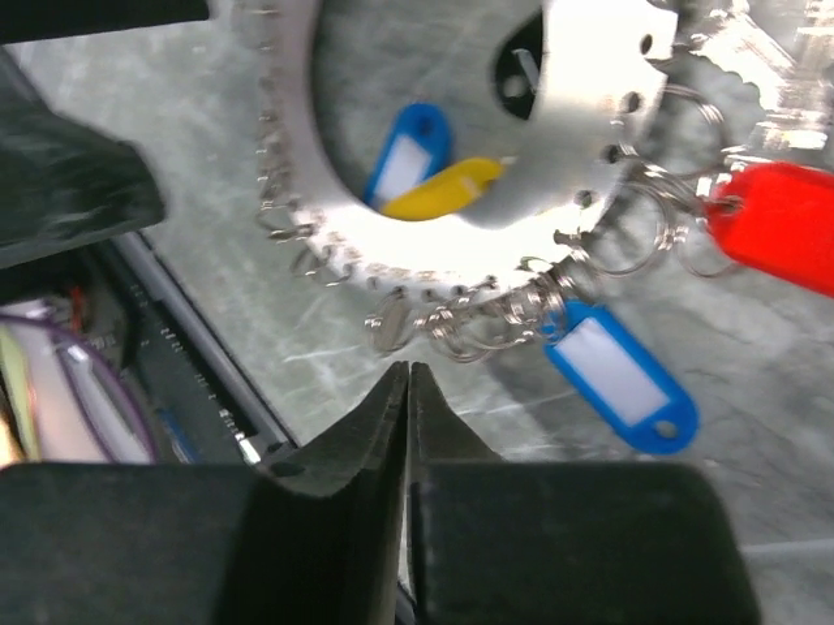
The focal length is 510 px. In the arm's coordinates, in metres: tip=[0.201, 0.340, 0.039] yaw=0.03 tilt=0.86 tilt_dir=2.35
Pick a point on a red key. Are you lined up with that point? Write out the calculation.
Red key: pixel (777, 233)
Where the gripper would land if lowered straight down: (462, 347)
Gap right in the picture ≈ 0.081 m
Gap up in the picture ≈ 0.046 m
Picture right, in the arm's axes = (cos(yaw), sin(yaw)) = (cos(0.03), sin(0.03)) = (1.000, 0.030)
Picture up, in the arm's axes = (-sin(yaw), cos(yaw)) = (-0.030, 1.000)
Move = gap right * picture right + gap up * picture up = 0.081 * (1.000, 0.030) + 0.046 * (-0.030, 1.000) = (0.080, 0.048) m
Target = tip + move = (0.201, 0.340) + (0.080, 0.048) = (0.281, 0.388) m
Length of the move = sqrt(0.080^2 + 0.048^2) = 0.093 m
Lined up (within 0.02 m)? 0.093 >= 0.02, so no
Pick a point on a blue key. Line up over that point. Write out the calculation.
Blue key: pixel (649, 410)
Where the gripper would land if lowered straight down: (462, 347)
Gap right in the picture ≈ 0.060 m
Gap up in the picture ≈ -0.004 m
Picture right, in the arm's axes = (cos(yaw), sin(yaw)) = (cos(0.03), sin(0.03)) = (1.000, 0.030)
Picture up, in the arm's axes = (-sin(yaw), cos(yaw)) = (-0.030, 1.000)
Move = gap right * picture right + gap up * picture up = 0.060 * (1.000, 0.030) + (-0.004) * (-0.030, 1.000) = (0.060, -0.002) m
Target = tip + move = (0.201, 0.340) + (0.060, -0.002) = (0.261, 0.338) m
Length of the move = sqrt(0.060^2 + (-0.002)^2) = 0.060 m
Lined up already (within 0.02 m)? 0.060 >= 0.02, so no
